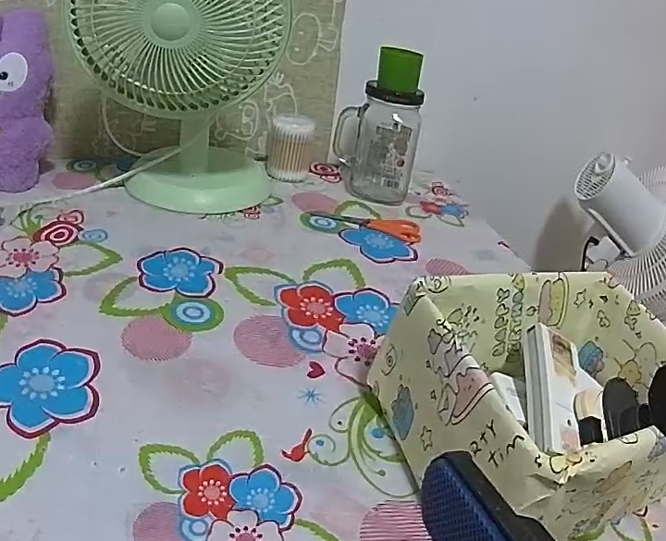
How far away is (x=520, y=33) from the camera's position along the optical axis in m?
0.799

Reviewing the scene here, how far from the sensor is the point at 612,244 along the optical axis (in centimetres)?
85.6

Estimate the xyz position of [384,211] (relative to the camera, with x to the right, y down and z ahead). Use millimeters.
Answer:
(63, -71, 687)

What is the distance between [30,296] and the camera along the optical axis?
0.419 metres

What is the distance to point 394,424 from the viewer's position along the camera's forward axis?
36.0 cm

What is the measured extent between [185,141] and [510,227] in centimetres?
60.6

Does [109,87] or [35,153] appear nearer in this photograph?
[109,87]

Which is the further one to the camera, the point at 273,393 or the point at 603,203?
the point at 603,203

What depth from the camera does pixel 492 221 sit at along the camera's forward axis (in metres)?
0.961

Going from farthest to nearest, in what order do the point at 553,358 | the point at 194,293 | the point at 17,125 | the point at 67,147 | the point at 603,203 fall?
the point at 603,203 > the point at 67,147 > the point at 17,125 > the point at 194,293 > the point at 553,358

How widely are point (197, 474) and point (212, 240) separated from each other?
0.941ft

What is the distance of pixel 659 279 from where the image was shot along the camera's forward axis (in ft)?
2.566

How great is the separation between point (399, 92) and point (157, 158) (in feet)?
0.991

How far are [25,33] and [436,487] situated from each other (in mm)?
666

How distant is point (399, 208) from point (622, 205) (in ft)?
1.277

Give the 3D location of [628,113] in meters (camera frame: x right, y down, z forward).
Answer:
(0.569, -0.283, 0.935)

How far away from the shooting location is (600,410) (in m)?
0.348

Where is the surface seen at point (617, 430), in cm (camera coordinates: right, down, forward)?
(19.4, 10.0, 33.3)

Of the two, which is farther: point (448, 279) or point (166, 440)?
point (448, 279)

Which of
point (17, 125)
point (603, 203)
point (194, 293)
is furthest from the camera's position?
point (603, 203)

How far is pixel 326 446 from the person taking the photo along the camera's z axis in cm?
35.0

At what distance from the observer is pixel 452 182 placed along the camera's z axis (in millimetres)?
897

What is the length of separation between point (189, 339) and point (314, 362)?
9.5 centimetres
